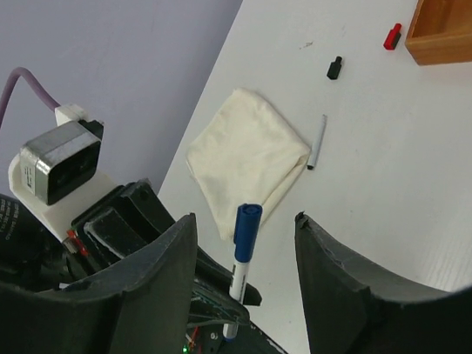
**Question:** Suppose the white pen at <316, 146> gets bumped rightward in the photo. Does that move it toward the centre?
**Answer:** No

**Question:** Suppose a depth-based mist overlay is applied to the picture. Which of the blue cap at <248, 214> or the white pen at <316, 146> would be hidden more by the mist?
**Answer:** The white pen

